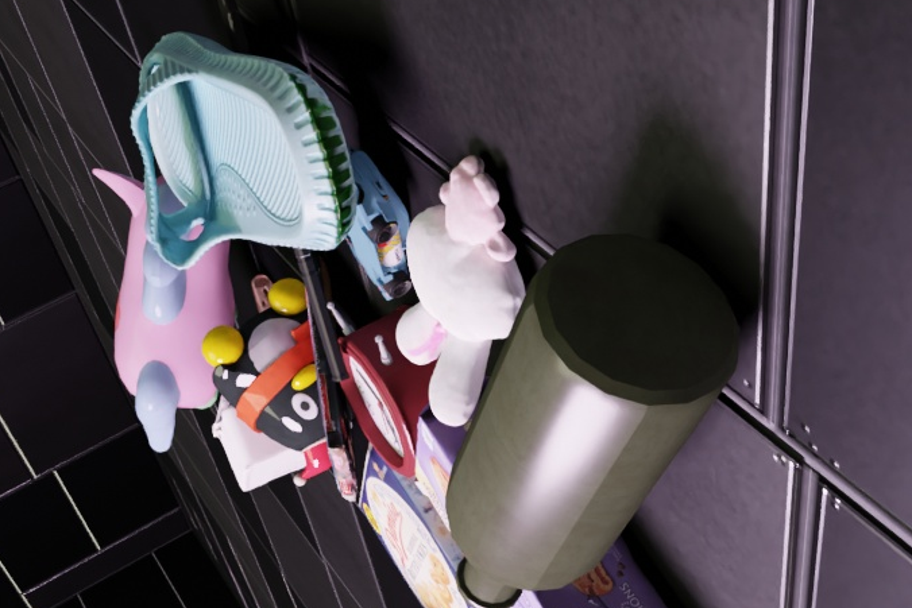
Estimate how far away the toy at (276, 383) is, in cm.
88.9
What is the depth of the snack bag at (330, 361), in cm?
79.4
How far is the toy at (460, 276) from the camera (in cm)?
55.7
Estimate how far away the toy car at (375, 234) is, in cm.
64.6
